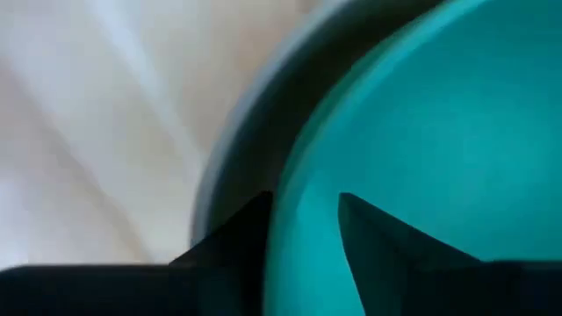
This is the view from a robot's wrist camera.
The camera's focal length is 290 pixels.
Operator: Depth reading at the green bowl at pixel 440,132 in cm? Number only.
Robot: 11.0
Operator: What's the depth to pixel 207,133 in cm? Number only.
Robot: 11.4
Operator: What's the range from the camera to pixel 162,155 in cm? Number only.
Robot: 11.6
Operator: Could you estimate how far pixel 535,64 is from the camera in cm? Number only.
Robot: 10.1
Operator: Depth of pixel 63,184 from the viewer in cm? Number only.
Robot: 11.5
